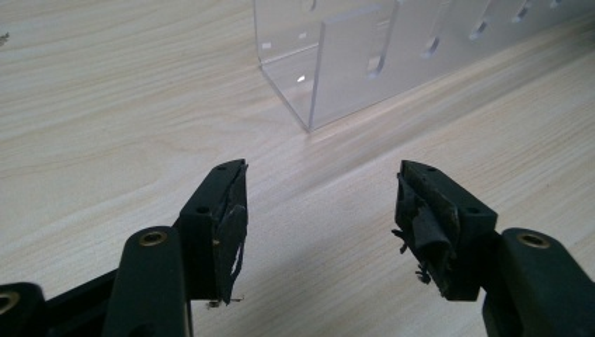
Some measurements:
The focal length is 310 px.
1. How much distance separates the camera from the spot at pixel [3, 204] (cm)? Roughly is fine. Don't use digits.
Fifteen centimetres.
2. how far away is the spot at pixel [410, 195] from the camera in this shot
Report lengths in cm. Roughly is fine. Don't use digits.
Nine centimetres.
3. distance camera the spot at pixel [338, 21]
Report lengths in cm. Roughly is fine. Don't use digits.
Twelve centimetres.
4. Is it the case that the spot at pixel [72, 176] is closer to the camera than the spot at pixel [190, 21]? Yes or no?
Yes.
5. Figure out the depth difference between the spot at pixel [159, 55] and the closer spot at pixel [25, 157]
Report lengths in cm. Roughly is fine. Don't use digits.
Five centimetres.
